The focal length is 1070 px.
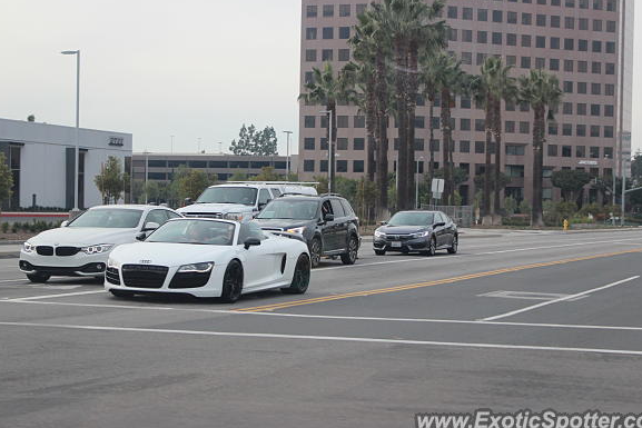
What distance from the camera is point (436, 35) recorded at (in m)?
62.9

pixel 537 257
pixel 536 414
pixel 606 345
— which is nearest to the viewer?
pixel 536 414

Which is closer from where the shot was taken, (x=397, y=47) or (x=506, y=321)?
(x=506, y=321)

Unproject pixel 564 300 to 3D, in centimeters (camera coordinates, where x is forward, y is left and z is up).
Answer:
(1914, -438, -156)

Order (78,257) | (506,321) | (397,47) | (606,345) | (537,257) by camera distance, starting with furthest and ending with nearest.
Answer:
(397,47) > (537,257) > (78,257) > (506,321) > (606,345)

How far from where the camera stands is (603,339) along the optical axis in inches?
522

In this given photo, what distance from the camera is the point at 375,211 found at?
74.0 m

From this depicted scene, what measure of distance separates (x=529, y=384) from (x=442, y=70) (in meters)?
70.4

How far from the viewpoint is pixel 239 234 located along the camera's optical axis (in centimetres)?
1732

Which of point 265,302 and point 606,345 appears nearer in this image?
point 606,345

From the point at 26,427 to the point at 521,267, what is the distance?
23701 millimetres

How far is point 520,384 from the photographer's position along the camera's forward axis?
958cm

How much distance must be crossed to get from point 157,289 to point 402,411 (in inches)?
341

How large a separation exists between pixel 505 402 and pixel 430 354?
2918 millimetres

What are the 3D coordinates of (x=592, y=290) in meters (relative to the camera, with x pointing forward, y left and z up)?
(21.79, -5.55, -1.57)

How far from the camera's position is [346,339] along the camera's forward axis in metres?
12.6

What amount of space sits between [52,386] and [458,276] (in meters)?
17.3

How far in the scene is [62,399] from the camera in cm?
829

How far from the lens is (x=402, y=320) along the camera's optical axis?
14.9m

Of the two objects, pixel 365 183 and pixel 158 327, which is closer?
pixel 158 327

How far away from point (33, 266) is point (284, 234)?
23.3ft

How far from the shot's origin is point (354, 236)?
95.4 feet

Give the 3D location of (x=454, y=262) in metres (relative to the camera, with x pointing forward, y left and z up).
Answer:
(31.36, -3.93, -1.44)
